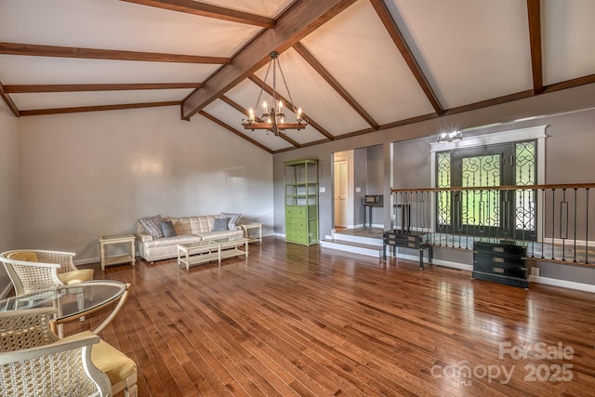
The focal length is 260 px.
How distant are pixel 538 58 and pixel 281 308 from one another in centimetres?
437

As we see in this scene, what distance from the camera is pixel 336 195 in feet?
28.0

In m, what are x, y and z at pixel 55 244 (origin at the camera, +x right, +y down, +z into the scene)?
(-4.63, 0.89, 4.98)

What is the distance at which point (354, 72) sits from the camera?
4.23 m

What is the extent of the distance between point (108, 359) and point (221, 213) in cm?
583

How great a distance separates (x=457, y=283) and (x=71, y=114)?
24.8ft

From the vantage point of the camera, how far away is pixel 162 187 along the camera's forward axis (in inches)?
248

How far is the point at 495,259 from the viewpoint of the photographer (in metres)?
3.87

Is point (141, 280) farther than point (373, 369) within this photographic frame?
Yes

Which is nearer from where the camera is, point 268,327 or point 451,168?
point 268,327

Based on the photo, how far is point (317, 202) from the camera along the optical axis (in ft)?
23.9

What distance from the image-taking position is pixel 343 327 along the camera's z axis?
271 cm

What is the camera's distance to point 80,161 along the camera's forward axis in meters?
5.23

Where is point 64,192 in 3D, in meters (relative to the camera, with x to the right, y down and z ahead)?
(-4.54, -0.11, 5.08)

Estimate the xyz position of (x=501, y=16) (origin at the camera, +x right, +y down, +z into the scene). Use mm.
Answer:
(2254, -2012, 2881)

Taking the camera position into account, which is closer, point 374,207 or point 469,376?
point 469,376

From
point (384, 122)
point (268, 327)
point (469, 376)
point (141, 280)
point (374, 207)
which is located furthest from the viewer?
point (374, 207)

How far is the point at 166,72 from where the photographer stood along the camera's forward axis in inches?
170

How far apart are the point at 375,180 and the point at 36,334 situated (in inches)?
299

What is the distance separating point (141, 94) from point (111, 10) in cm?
289

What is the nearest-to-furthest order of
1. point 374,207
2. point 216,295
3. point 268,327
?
point 268,327, point 216,295, point 374,207

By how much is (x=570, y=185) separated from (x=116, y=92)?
282 inches

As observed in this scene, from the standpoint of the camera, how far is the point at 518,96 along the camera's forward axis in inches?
150
